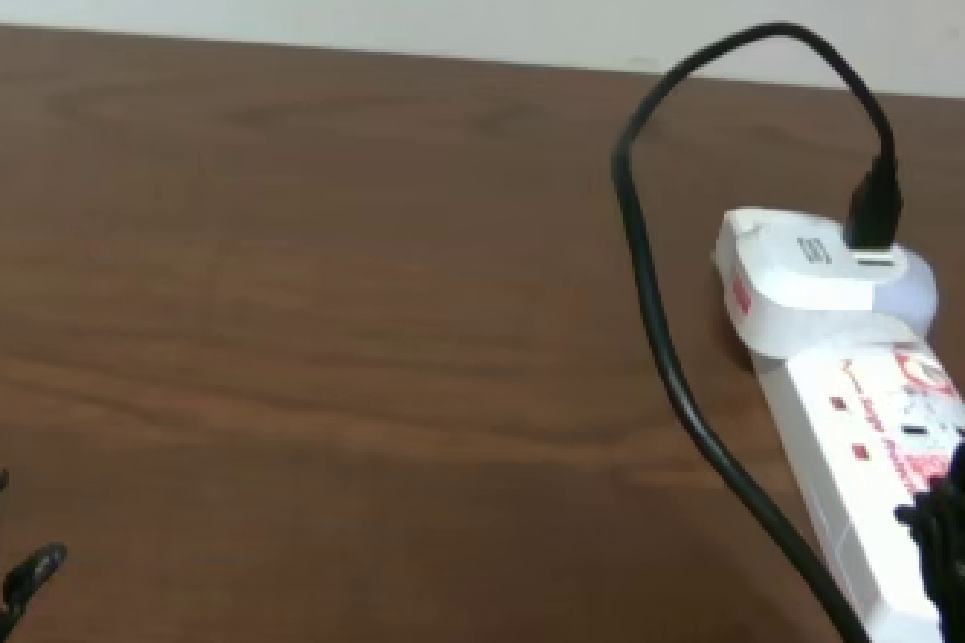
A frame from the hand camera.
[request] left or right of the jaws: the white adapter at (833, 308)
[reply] right
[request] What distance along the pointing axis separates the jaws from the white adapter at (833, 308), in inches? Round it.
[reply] 8 inches
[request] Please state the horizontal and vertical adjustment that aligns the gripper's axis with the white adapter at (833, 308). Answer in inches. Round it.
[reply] 5 inches right; 4 inches down
